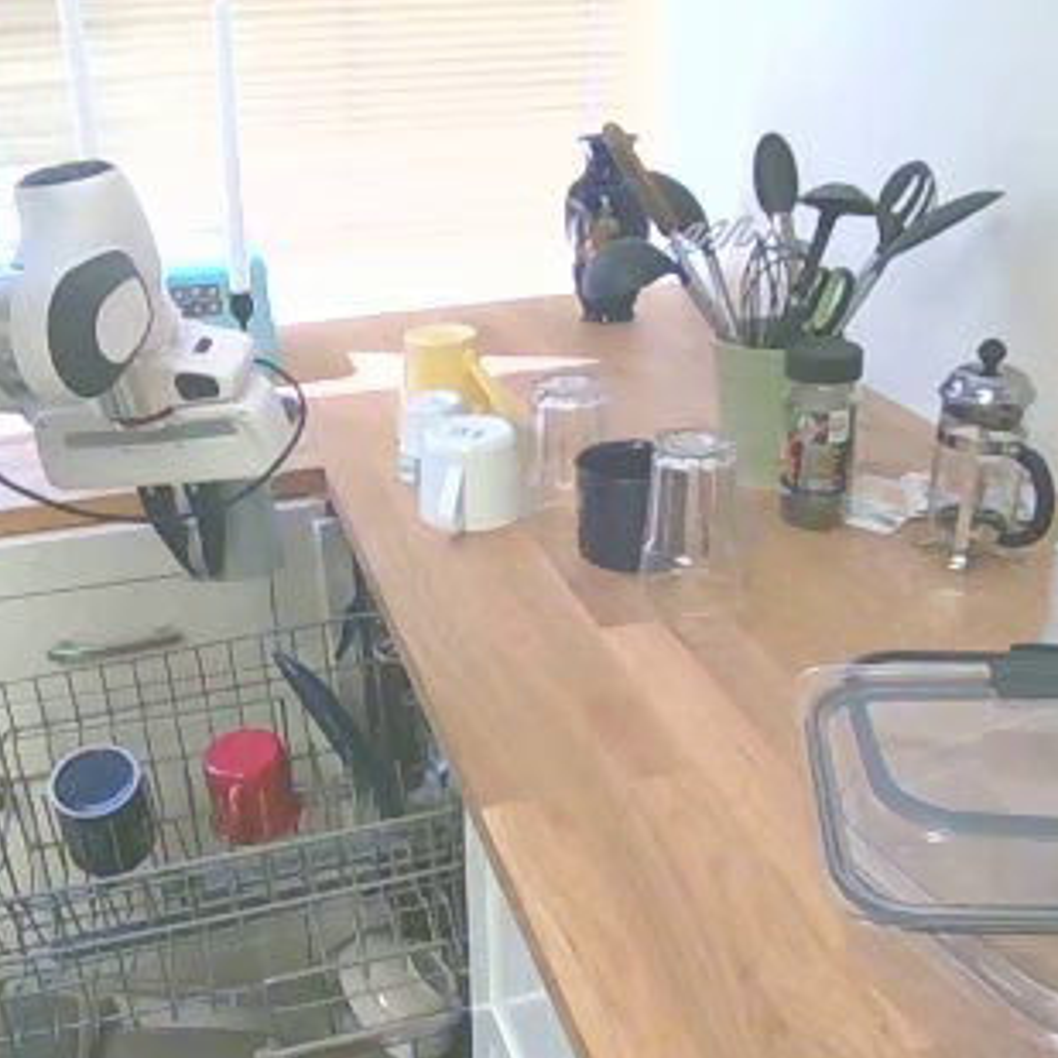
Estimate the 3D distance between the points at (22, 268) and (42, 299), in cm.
3.4
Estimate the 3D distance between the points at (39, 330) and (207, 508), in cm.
25.7
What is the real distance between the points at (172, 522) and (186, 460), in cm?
7.1
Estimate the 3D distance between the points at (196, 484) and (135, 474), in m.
0.048
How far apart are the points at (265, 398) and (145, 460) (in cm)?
11.1
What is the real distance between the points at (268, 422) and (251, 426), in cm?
1.4
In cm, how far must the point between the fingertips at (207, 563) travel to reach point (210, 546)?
3.1
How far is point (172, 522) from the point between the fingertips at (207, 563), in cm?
5.4
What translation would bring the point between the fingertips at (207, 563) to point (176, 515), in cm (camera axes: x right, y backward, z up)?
-1.9, 3.9, 4.0
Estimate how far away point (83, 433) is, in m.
1.032
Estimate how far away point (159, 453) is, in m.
1.028
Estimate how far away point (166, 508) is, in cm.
106.9
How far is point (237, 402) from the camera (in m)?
0.978
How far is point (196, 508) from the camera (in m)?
1.063
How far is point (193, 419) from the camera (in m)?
1.006
